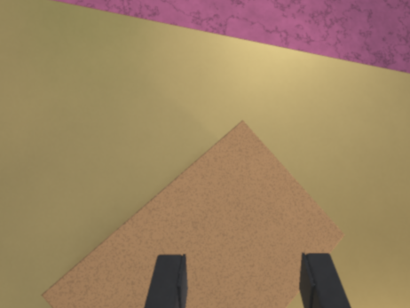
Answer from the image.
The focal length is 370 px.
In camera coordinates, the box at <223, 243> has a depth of 26.5 centimeters.
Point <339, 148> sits 38.0 centimeters from the camera.
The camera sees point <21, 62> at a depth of 32.8 centimeters.
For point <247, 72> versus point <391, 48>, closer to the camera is point <247, 72>.
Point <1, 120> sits 31.4 centimeters from the camera.
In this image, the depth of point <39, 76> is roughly 32.9 centimeters.
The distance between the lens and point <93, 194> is 31.7 centimeters.
